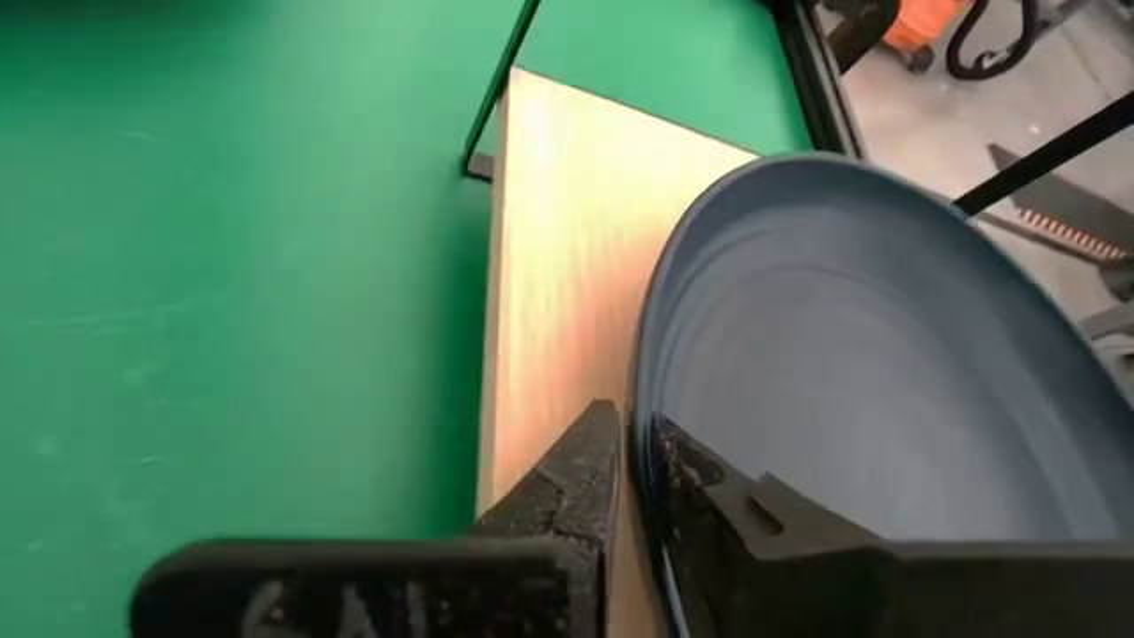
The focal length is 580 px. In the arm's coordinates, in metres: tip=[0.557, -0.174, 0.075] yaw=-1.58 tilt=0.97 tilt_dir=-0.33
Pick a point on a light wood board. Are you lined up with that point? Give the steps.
Light wood board: pixel (559, 266)
Going straight down, the gripper lands at: (507, 497)
Error right in the image ≈ -0.005 m (measured parallel to the ground, though from here the point appears right of the landing spot)
Error up in the image ≈ 0.048 m
Image right, in the arm's axes = (cos(yaw), sin(yaw)) = (cos(-1.58), sin(-1.58)) = (-0.009, -1.000)
Image up, in the arm's axes = (-sin(yaw), cos(yaw)) = (1.000, -0.009)
Move = error right × image right + error up × image up = -0.005 × (-0.009, -1.000) + 0.048 × (1.000, -0.009) = (0.048, 0.005) m
Target = tip + move = (0.557, -0.174) + (0.048, 0.005) = (0.605, -0.169) m
Length of the move = √(0.048² + 0.005²) = 0.048 m
Lined up (within 0.02 m)? 0.048 ≥ 0.02, so no
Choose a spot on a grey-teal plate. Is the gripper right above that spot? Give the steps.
Grey-teal plate: pixel (869, 357)
Going straight down, the gripper lands at: (507, 497)
Error right in the image ≈ 0.091 m
Error up in the image ≈ 0.038 m
Image right, in the arm's axes = (cos(yaw), sin(yaw)) = (cos(-1.58), sin(-1.58)) = (-0.009, -1.000)
Image up, in the arm's axes = (-sin(yaw), cos(yaw)) = (1.000, -0.009)
Move = error right × image right + error up × image up = 0.091 × (-0.009, -1.000) + 0.038 × (1.000, -0.009) = (0.037, -0.091) m
Target = tip + move = (0.557, -0.174) + (0.037, -0.091) = (0.594, -0.265) m
Length of the move = √(0.037² + (-0.091)²) = 0.098 m
Lined up (within 0.02 m)? 0.098 ≥ 0.02, so no
